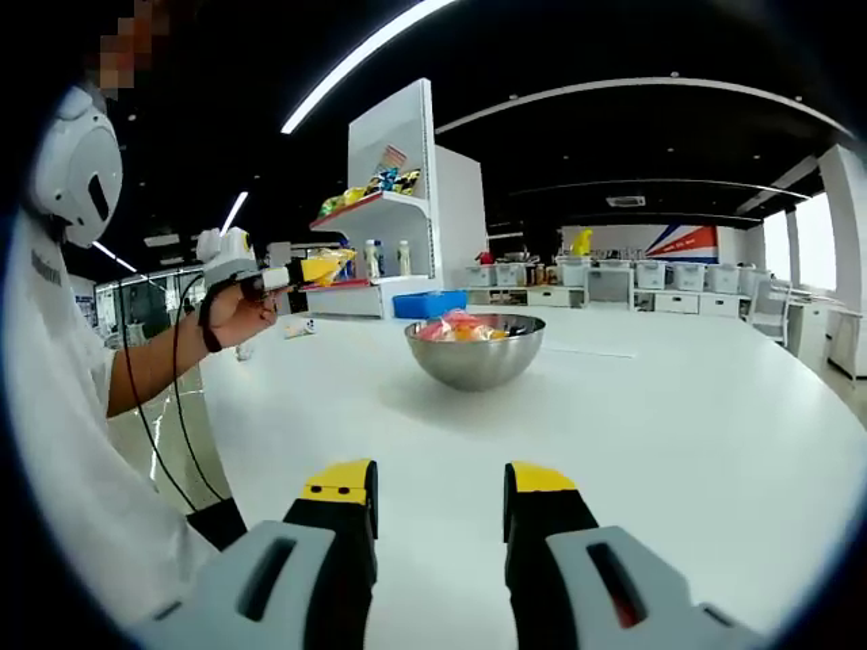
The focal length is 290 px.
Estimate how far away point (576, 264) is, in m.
2.206
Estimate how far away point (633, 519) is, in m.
0.132
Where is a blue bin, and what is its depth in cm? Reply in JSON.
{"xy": [435, 304], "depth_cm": 108.7}
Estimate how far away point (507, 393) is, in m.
0.378
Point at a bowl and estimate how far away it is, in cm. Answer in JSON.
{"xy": [476, 352], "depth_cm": 31.7}
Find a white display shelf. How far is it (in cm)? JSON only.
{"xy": [397, 203], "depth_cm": 117.5}
